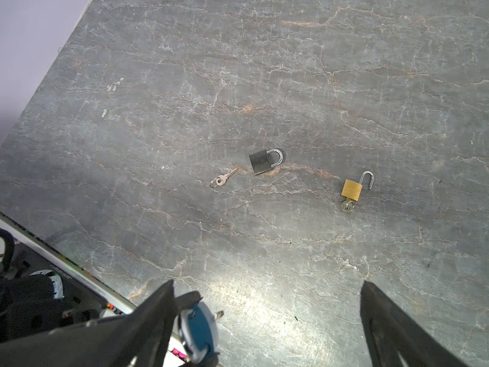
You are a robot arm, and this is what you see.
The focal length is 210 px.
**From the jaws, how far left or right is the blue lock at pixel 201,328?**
Left 3.2 centimeters.

